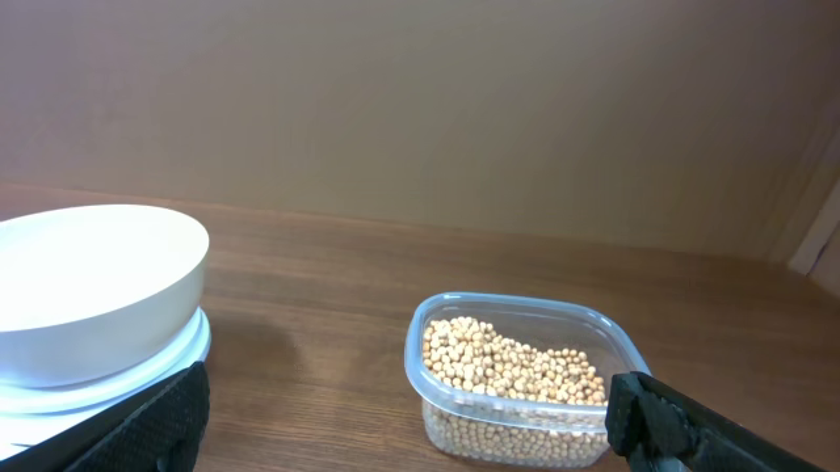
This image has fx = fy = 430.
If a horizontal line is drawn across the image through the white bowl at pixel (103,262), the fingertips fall below it.
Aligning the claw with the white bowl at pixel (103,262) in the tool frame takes 0.26 m left and 0.10 m down.
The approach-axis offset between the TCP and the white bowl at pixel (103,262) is 0.24 m.
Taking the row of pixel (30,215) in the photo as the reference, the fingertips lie below it.
